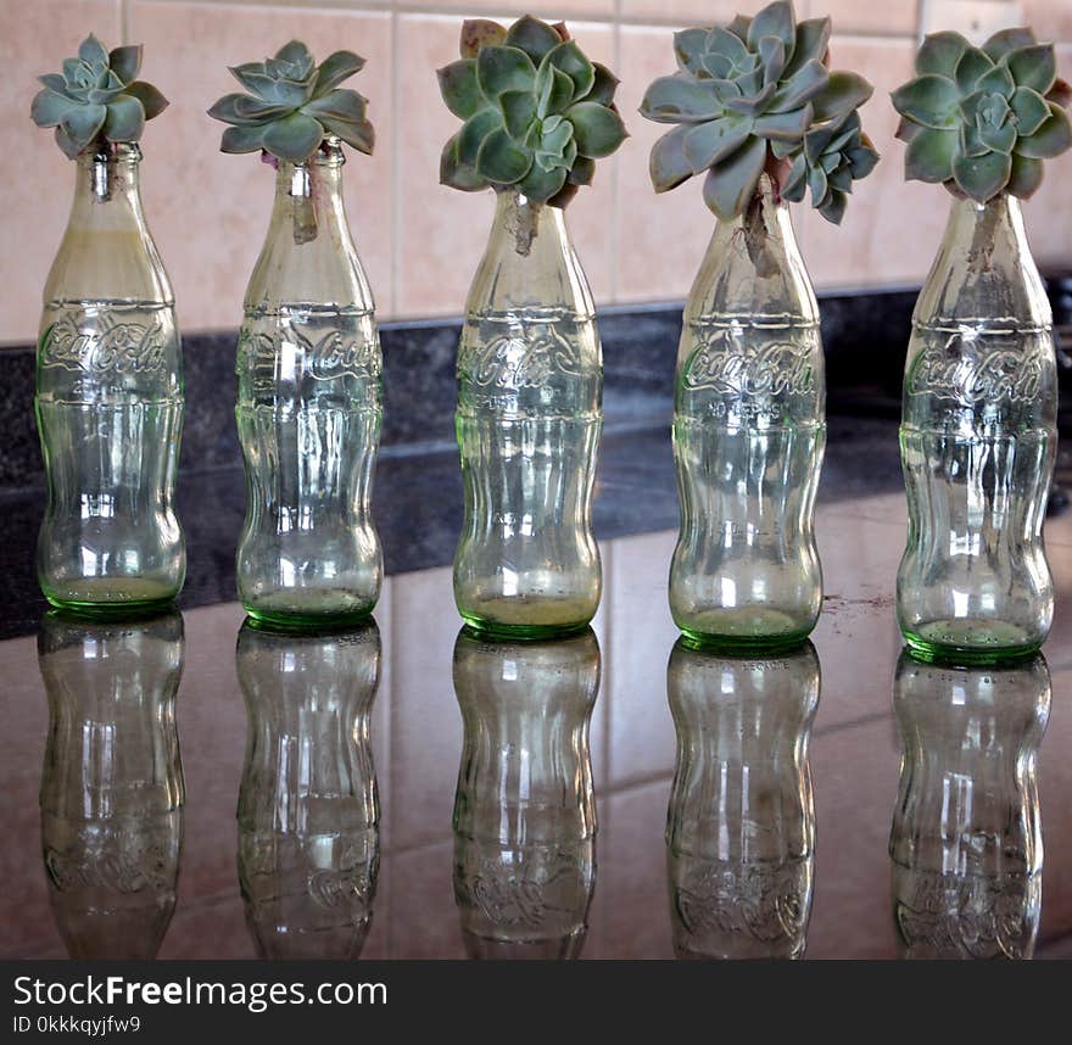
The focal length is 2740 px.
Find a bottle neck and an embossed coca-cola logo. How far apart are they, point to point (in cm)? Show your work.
Bottle neck: pixel (755, 266), depth ≈ 106.1 cm
Embossed coca-cola logo: pixel (978, 372), depth ≈ 104.8 cm
Gap across the image ≈ 9.4 cm
Depth gap = 106.1 - 104.8 = 1.3 cm
Straight-line distance = √(gap across the image² + depth gap²) = √(9.4² + 1.3²) = 9.5 cm
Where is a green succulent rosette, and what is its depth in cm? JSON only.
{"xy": [526, 112], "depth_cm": 102.3}
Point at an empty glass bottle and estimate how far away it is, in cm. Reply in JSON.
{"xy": [310, 409], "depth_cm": 110.5}
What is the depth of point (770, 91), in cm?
100.0
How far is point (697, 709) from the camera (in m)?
1.033
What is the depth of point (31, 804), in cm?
91.8
